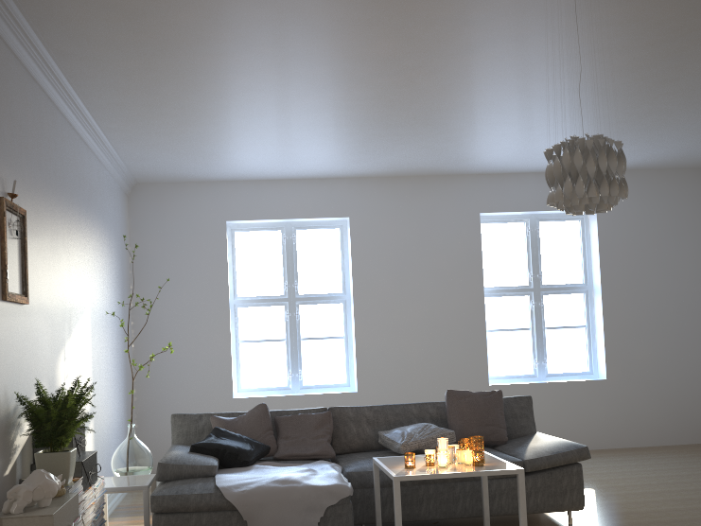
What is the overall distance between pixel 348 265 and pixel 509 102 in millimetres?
2985

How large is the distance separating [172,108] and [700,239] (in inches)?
225

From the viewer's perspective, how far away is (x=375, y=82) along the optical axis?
5.28 metres

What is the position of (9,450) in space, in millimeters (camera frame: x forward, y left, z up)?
(3695, 1535, -846)

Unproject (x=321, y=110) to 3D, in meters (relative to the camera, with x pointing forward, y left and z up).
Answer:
(5.83, 0.20, 1.05)

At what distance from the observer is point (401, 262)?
8.29 meters

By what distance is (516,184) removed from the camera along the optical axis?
851 cm

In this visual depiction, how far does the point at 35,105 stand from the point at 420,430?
3.07 meters

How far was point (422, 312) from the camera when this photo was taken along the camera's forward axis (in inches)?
325

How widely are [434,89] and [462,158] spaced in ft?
7.30

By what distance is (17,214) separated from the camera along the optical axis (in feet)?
13.0

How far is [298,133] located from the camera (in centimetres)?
645

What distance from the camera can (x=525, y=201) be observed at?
8504 mm

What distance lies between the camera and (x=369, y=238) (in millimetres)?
8276

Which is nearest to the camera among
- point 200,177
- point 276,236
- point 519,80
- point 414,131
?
point 519,80

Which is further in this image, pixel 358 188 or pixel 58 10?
pixel 358 188

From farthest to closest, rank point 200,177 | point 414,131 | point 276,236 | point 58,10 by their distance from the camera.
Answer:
point 276,236 → point 200,177 → point 414,131 → point 58,10

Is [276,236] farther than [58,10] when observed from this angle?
Yes

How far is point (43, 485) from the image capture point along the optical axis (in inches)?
130

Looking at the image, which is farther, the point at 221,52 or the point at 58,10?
the point at 221,52

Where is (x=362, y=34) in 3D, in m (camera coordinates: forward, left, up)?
(4.45, -0.06, 1.19)

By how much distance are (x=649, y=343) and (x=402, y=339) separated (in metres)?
2.51

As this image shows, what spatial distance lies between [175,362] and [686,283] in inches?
204
